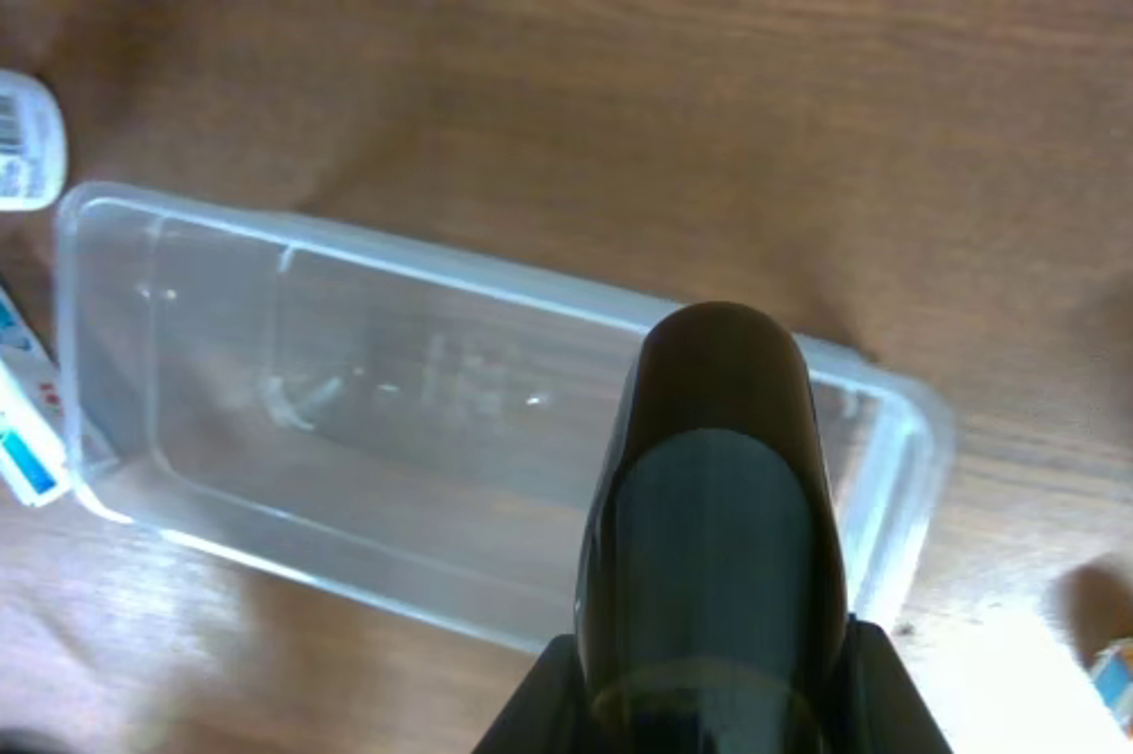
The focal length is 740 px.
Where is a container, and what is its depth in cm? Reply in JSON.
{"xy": [7, 127], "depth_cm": 33.8}
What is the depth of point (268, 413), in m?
0.382
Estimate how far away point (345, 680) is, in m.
0.420
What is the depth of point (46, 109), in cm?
35.3
